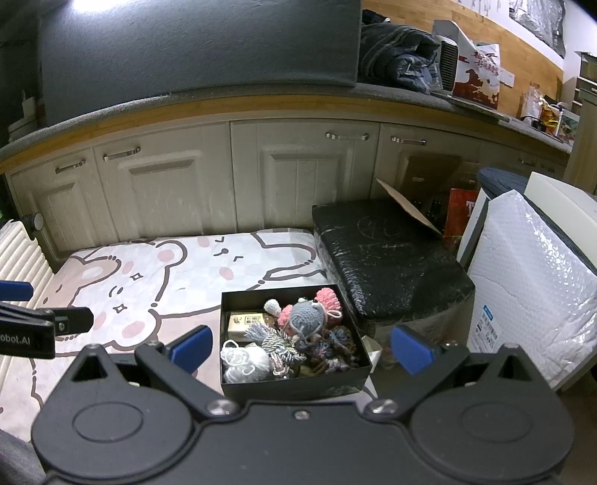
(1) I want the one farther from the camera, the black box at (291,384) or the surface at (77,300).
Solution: the surface at (77,300)
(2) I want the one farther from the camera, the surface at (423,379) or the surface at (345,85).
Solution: the surface at (345,85)
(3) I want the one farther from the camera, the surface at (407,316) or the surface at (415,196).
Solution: the surface at (415,196)
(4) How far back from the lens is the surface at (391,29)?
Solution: roughly 538 mm
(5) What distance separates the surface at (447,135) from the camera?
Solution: roughly 616 mm
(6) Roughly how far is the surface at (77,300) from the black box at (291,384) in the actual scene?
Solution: roughly 532 mm
